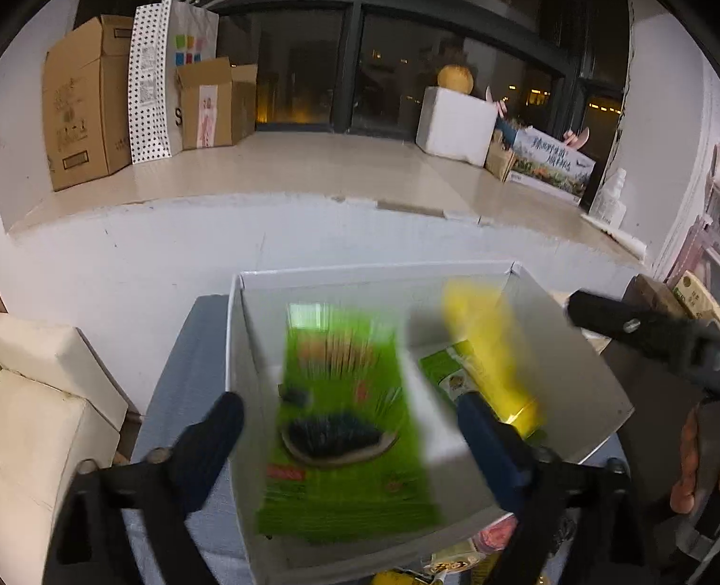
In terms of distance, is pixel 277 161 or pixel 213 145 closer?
pixel 277 161

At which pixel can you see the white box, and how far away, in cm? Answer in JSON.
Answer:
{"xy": [571, 379], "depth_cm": 21.6}

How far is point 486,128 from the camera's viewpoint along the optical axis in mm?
587

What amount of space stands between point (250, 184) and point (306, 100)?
0.53 metres

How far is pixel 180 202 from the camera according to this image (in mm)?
305

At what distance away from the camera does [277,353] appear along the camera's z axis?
272 mm

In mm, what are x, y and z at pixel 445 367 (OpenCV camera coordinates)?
(92, 79, 295)

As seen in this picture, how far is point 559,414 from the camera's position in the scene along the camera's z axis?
22.4 cm

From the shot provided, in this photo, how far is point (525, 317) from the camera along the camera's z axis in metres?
0.28

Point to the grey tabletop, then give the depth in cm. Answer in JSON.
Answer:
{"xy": [188, 365], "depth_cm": 26.7}

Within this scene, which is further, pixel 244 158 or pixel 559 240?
pixel 244 158

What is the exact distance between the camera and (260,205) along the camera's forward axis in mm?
320

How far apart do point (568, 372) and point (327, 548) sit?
26.2cm

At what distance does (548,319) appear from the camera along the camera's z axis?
250mm

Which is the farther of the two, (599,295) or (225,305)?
(225,305)

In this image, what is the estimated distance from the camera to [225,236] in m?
0.34

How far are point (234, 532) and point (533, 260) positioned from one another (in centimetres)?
50.3

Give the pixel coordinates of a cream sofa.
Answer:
(31, 403)

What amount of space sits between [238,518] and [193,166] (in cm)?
51.6

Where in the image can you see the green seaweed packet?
[348,436]

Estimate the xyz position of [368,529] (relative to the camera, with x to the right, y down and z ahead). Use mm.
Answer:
(8, 170, 158)
